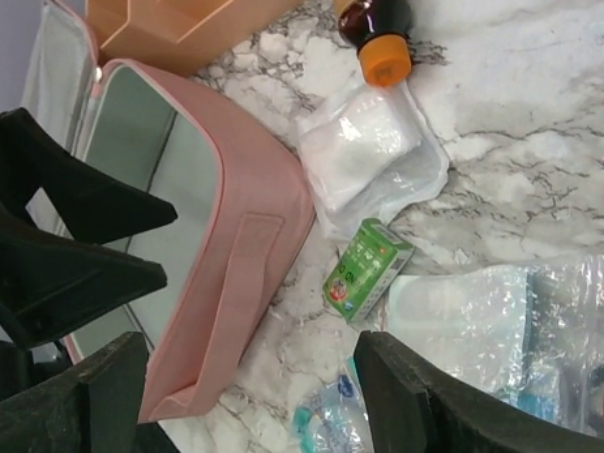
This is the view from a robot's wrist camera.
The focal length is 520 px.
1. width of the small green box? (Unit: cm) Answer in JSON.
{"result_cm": 3.4}
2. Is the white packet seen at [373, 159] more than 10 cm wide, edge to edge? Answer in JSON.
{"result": false}
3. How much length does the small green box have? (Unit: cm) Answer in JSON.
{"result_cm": 5.8}
